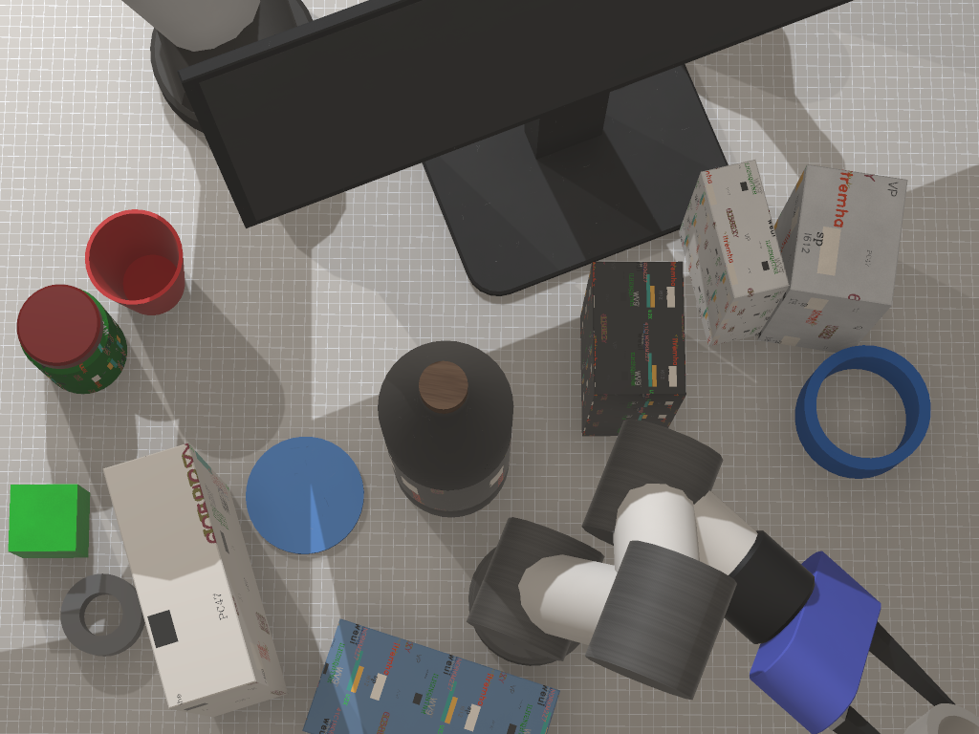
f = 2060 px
Prompt: How far from point (x=559, y=692) is the coaster at (x=304, y=495)? Tell me briefly.
Response: Roughly 0.24 m in a straight line.

Prompt: What is the true 3D distance from the box at (x=632, y=345) to point (x=806, y=399)? Tell me briefly.
Response: It's about 0.19 m.

Prompt: What's the distance to point (x=559, y=692) from the camera position? Tell me briefly.
Response: Depth: 1.49 m.

Prompt: What distance is the coaster at (x=304, y=495) from the camera at? Tell me briefly.
Response: That's 1.55 m.

Prompt: Along the viewing direction, how far away is the box at (x=632, y=345)? Tell me briefly.
Response: Maybe 1.40 m.

Prompt: What is the true 3D distance from point (x=490, y=292) to point (x=171, y=269)? Tell me briefly.
Response: Best guess: 0.25 m.

Prompt: Point (x=187, y=10) is how far from point (x=879, y=225)? Tell me briefly.
Response: It comes to 0.49 m.

Prompt: the depth at point (x=118, y=546)? Tell me briefly.
Response: Looks like 1.55 m.

